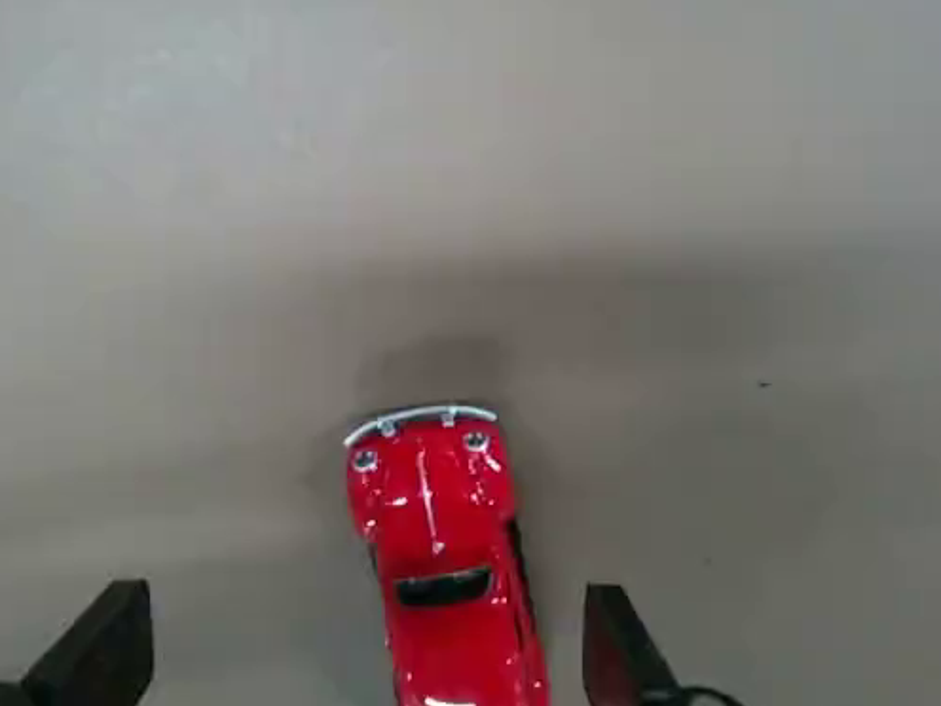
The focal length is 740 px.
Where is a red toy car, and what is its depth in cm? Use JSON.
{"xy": [431, 488], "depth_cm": 19.6}
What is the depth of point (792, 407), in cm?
21.3
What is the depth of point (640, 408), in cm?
21.5
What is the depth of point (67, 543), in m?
0.232
